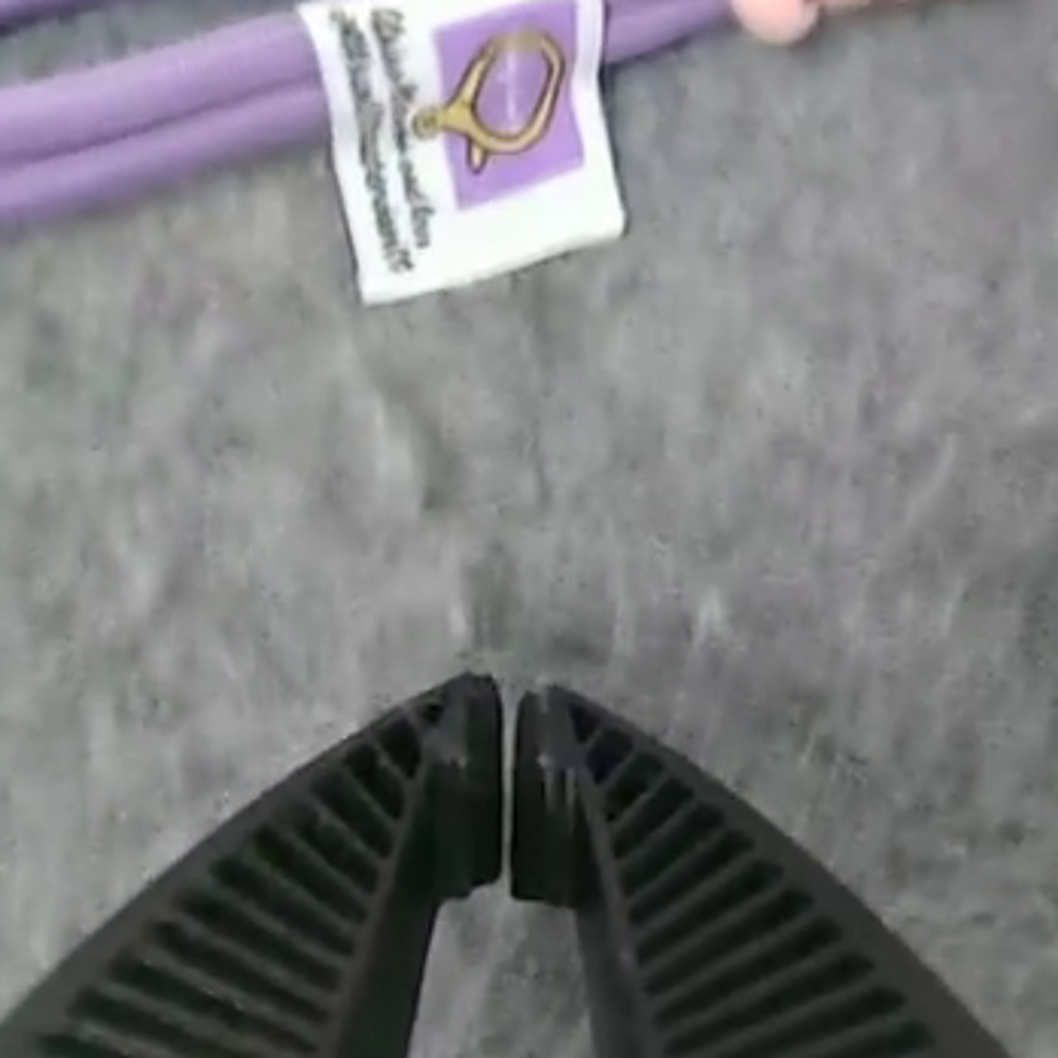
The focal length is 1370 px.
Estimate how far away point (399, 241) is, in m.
0.14
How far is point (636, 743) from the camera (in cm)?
11.8
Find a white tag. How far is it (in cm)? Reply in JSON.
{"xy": [463, 101], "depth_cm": 14.0}
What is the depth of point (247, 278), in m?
0.14
